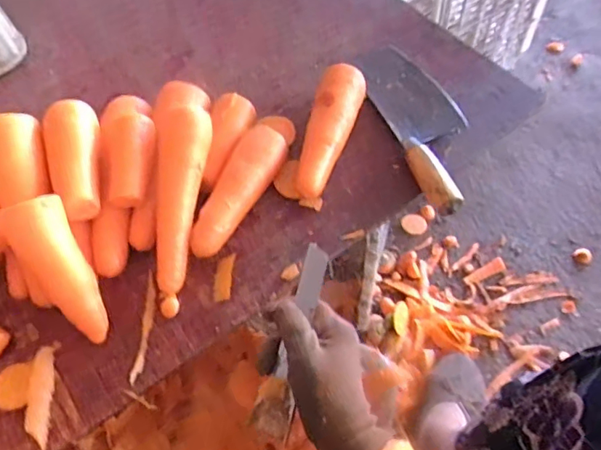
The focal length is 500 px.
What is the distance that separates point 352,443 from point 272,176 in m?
0.290

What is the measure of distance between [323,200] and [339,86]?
134 mm

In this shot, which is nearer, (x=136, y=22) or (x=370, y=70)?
(x=370, y=70)

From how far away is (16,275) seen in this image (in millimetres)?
501

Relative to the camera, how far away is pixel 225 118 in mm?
570

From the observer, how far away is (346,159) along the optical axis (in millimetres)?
575

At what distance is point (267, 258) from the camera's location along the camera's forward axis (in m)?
0.526

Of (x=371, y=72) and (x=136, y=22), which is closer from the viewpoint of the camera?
(x=371, y=72)

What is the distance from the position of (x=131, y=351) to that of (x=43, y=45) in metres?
0.483

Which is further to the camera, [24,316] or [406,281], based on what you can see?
[406,281]

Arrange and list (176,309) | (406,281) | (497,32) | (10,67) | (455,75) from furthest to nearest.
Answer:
1. (497,32)
2. (406,281)
3. (10,67)
4. (455,75)
5. (176,309)

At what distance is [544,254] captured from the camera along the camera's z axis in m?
0.864

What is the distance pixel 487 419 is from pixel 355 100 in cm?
38.7

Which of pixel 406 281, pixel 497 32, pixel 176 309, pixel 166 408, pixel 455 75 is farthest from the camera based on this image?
pixel 497 32

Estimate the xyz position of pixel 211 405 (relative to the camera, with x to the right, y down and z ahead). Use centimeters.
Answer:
(-9.7, 19.8, 55.7)

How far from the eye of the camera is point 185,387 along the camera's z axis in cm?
56.6

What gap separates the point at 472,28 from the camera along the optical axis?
0.902 m

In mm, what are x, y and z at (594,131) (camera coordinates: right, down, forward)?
(571, -182, 973)

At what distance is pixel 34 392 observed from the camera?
1.516 feet

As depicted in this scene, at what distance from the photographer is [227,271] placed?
52.0 cm

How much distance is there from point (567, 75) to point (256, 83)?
2.411 feet

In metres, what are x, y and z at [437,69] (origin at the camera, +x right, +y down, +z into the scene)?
(0.172, -0.197, 0.634)

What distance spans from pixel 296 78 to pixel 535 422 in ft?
1.561
